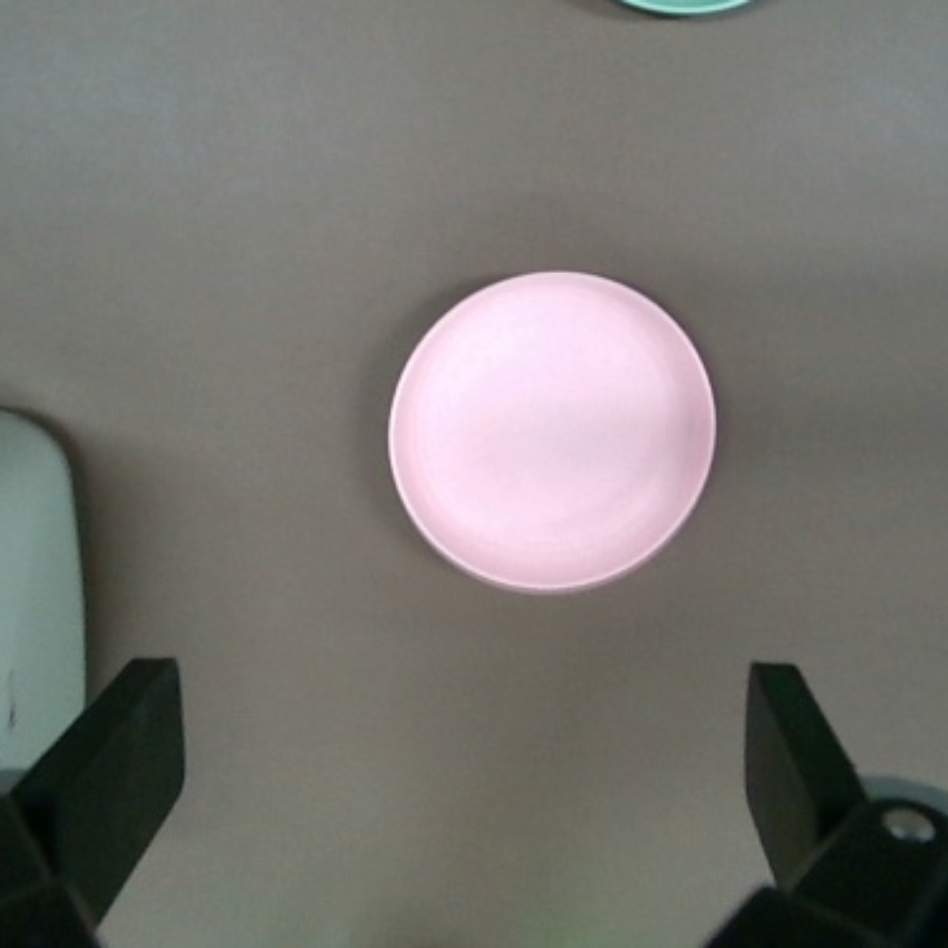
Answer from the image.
From the fingertips, the distance to the pink plate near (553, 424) comes to 44.9 cm.
